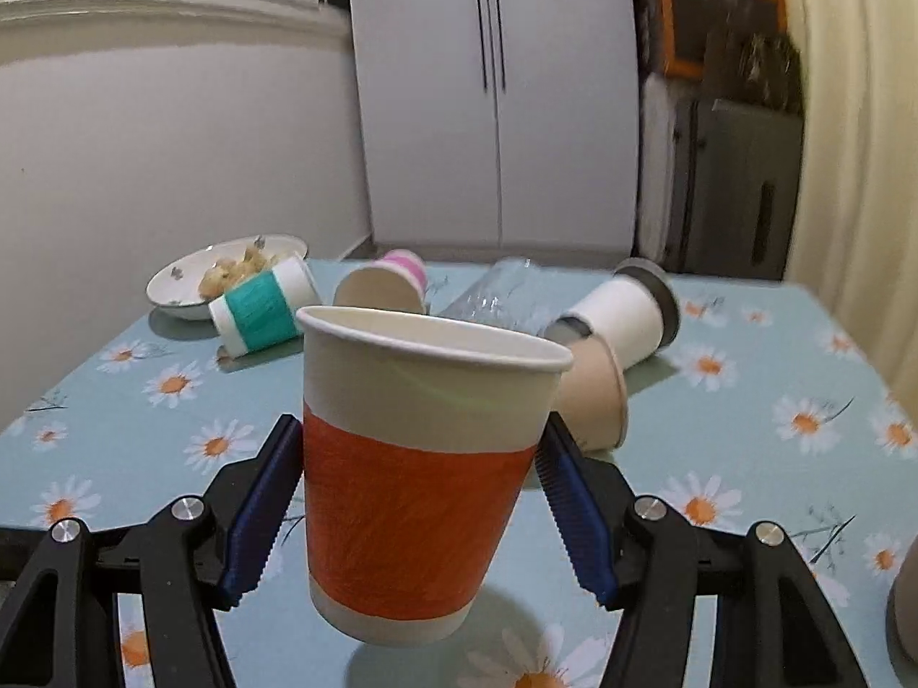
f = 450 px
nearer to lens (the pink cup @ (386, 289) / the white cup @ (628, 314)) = The white cup
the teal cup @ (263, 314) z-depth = 35.5 cm
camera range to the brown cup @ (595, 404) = 21.3 cm
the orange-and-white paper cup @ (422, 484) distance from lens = 9.0 cm
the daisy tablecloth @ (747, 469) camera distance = 20.5 cm
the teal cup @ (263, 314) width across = 6.4 cm
